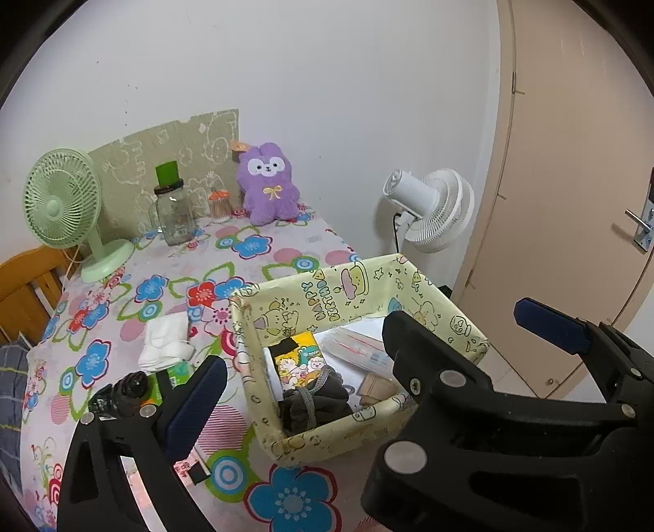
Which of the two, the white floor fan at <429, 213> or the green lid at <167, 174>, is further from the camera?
white floor fan
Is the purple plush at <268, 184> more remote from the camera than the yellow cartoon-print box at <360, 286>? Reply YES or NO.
YES
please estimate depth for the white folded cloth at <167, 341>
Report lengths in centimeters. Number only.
26.1
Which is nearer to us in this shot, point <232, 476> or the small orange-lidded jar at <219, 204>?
point <232, 476>
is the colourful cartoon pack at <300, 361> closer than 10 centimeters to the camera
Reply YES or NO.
NO
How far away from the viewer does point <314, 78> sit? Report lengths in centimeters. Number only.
50.6
